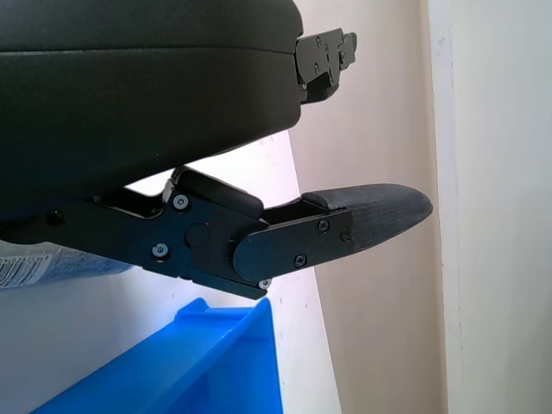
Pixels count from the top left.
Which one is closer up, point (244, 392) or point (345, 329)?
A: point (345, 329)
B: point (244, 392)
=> B
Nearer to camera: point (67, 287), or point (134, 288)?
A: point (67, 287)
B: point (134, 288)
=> A
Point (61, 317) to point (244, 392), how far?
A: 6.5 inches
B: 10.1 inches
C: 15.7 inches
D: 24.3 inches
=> A
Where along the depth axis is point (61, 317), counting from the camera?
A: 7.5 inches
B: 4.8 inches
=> A
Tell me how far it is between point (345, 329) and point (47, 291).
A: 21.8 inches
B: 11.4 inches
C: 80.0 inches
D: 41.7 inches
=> A
